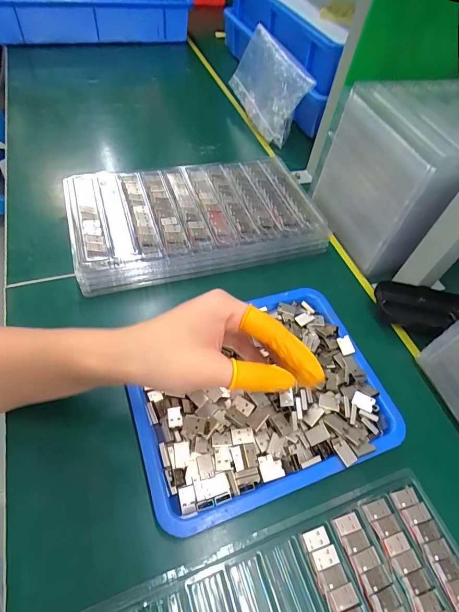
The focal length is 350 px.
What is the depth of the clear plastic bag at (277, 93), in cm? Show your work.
Opposite edges: (258, 24), (280, 148)
Actual size ≈ 21.1 cm
Size in pixels = √((280 - 258)² + (148 - 24)²) = 126 px
Distance from the camera = focal length · actual size / size in pixels = 350 · 21.1 / 126 = 58.6 cm
